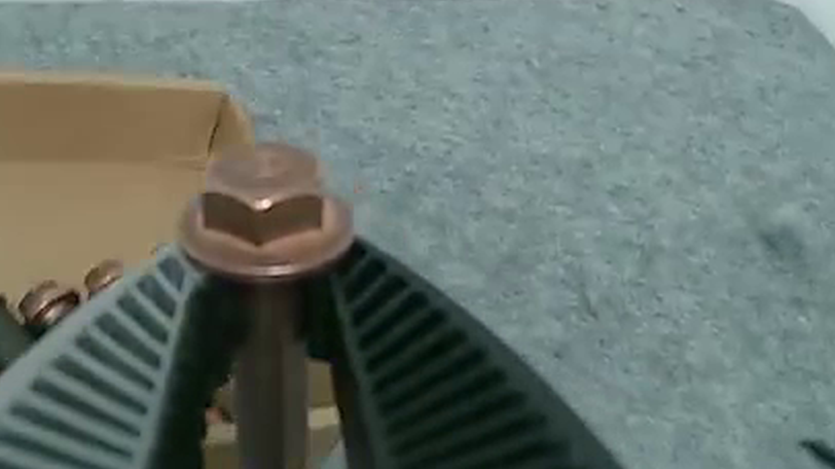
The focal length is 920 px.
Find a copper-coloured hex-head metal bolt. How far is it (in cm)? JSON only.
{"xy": [50, 301], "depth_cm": 32.8}
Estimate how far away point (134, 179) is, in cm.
40.4
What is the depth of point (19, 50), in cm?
45.7
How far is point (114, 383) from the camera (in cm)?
9.4
